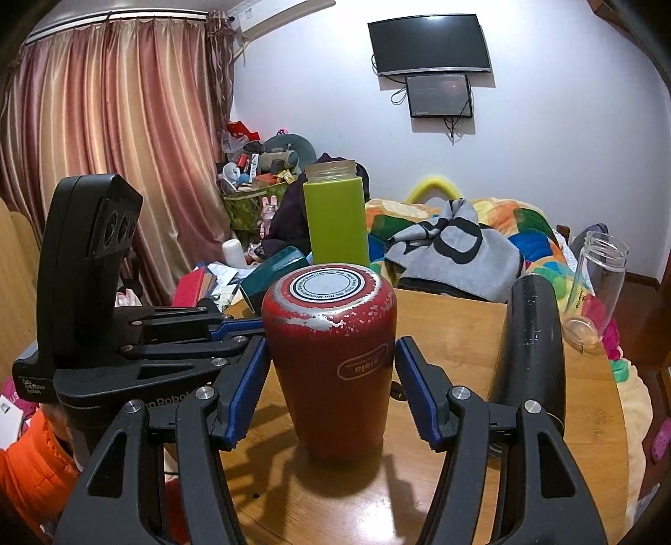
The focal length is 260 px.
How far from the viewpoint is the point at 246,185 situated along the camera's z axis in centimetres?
176.1

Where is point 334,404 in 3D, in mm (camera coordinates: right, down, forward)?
(2, 55, 103)

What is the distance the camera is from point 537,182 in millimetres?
1170

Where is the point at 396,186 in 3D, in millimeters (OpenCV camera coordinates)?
(470, -646, 1704)

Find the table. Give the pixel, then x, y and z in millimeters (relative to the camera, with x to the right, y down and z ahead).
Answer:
(409, 469), at (54, 130, 134)

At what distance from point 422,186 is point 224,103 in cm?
181.2

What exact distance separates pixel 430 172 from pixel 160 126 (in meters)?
1.92

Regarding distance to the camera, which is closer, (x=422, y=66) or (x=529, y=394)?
(x=529, y=394)

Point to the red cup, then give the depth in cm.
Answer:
(329, 361), 9.2 cm

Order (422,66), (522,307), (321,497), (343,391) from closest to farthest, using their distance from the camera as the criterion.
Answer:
(343,391), (321,497), (522,307), (422,66)

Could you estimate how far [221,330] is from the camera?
0.15m

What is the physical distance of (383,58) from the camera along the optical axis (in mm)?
1192

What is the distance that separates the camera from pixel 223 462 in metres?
0.15

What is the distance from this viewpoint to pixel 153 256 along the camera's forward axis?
146.9cm

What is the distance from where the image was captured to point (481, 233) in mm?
515

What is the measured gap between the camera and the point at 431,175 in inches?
60.73

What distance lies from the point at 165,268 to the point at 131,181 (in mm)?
667

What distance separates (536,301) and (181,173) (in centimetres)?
199.0

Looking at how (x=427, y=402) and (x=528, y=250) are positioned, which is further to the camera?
(x=528, y=250)
